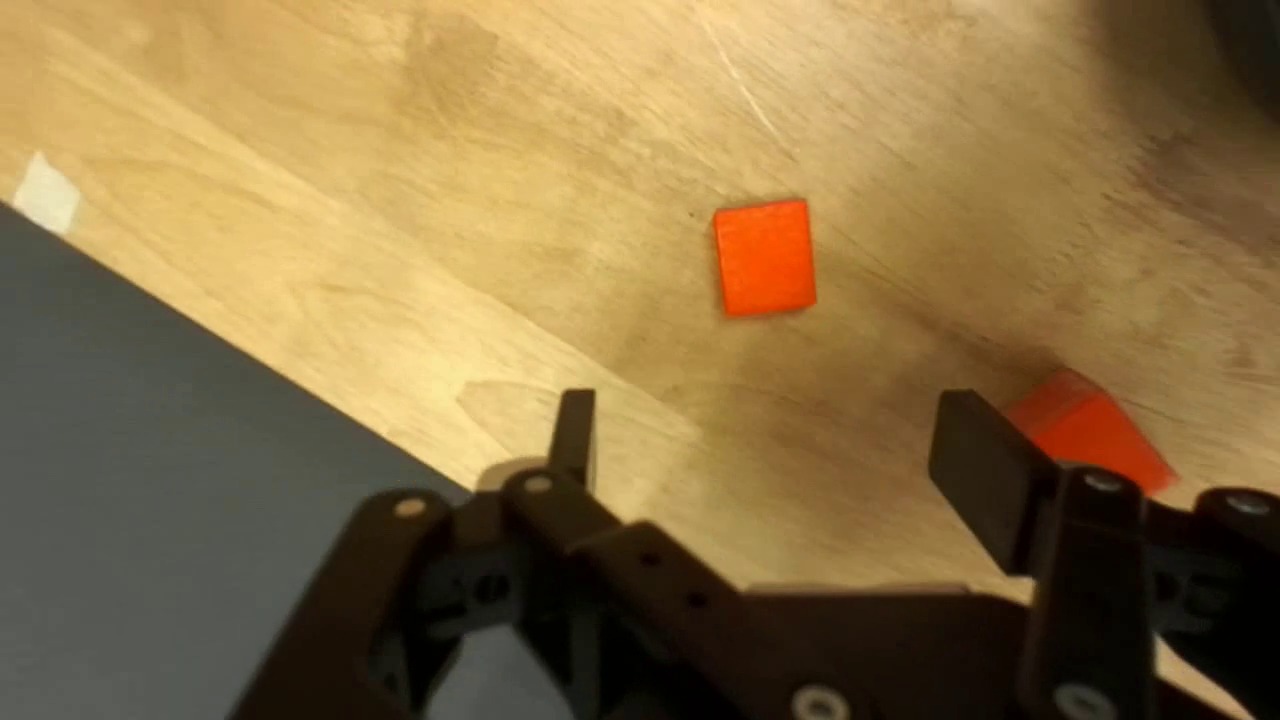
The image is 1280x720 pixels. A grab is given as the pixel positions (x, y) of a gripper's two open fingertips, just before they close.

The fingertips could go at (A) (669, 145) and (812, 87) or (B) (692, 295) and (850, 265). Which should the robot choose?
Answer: B

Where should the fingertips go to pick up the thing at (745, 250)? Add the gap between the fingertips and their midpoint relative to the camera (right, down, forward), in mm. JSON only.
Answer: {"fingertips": [[687, 265], [846, 244]], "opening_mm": 50, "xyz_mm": [39, -35, 235]}

